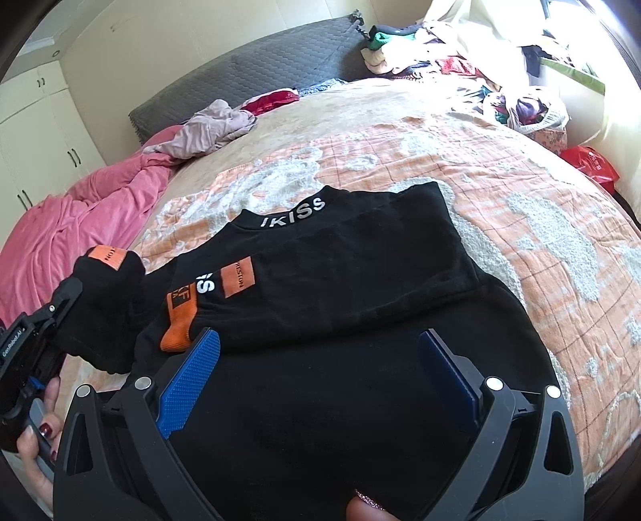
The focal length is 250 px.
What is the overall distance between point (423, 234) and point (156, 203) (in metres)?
0.865

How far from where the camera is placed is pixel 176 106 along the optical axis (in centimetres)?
151.8

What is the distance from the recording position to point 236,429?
0.486ft

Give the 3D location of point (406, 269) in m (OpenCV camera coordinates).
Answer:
(0.081, 0.006, 0.217)

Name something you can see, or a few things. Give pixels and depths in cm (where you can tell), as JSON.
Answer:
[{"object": "pink duvet", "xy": [88, 216]}, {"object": "black sweater", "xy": [341, 304], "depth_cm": 21.2}, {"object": "collar lettered IKISS", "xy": [292, 216], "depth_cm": 32.5}, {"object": "grey headboard", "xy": [248, 67], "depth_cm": 142.4}]

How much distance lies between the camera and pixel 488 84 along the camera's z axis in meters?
0.988

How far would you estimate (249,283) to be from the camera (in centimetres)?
26.5

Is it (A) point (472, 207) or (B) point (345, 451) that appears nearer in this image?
(B) point (345, 451)

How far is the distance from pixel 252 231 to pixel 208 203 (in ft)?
0.763

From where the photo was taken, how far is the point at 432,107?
1.903 ft

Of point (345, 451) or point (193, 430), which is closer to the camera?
point (345, 451)

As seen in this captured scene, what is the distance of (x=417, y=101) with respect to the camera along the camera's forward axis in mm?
654

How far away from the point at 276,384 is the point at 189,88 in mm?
2271

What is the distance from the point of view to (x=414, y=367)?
0.508 feet

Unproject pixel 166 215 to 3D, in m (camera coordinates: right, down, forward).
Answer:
(-0.369, -0.116, 0.507)

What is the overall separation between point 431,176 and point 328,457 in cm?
36.1

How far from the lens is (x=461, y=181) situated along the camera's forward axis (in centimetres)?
29.2

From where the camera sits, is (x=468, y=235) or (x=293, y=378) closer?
(x=293, y=378)
